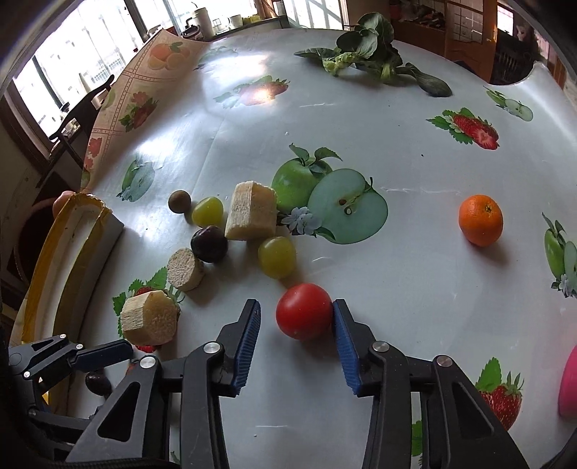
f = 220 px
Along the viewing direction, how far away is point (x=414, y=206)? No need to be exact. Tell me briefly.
Depth: 142 mm.
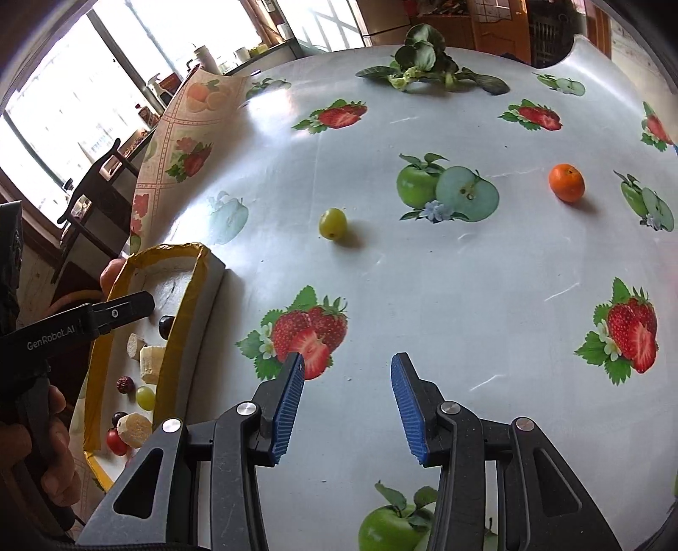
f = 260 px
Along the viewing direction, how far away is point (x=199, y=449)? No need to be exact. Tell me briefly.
Depth: 62 mm.
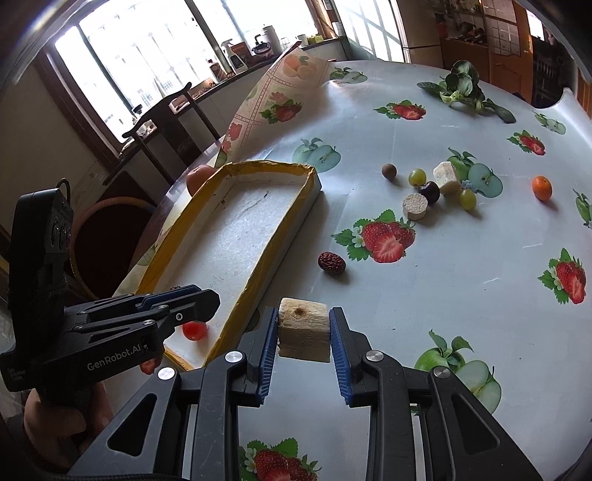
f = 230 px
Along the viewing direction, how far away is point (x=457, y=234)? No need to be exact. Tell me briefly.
Depth: 211 mm.
